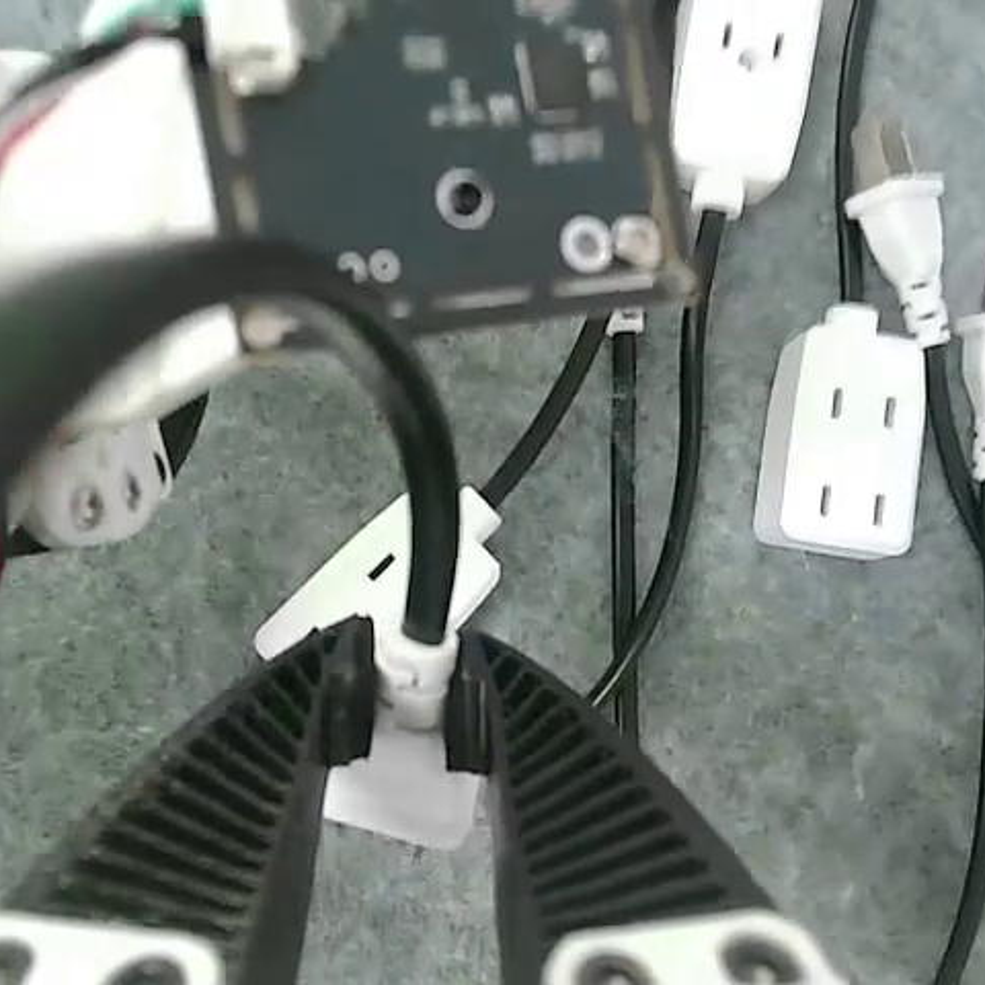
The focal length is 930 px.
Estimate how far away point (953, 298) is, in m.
0.242
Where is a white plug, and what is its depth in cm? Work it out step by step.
Location: (846, 419)
Edge pixels: (830, 553), (860, 307)
Span in pixels = √((860 − 830)² + (553 − 307)²) = 248 px
Physical span ≈ 6.0 cm
Distance from the camera = focal length × physical span ÷ span in pixels = 930 × 6.0 ÷ 248 = 22.5 cm
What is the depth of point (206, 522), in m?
0.223
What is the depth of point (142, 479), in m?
0.122
